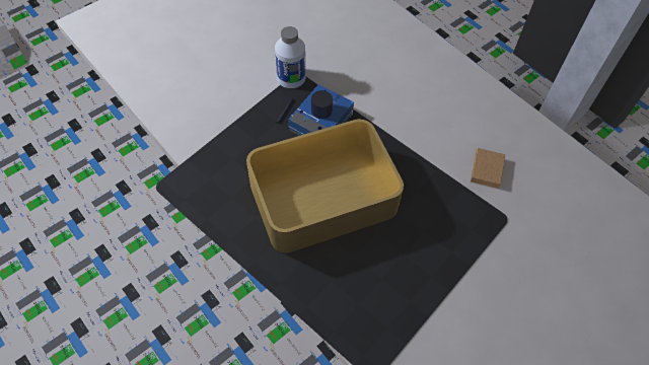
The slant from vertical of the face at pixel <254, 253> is 90°.
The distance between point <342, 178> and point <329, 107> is 5 inches.
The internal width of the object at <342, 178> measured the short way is 6 inches.
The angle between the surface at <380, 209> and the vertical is 0°.
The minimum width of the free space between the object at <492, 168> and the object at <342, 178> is 5 inches.
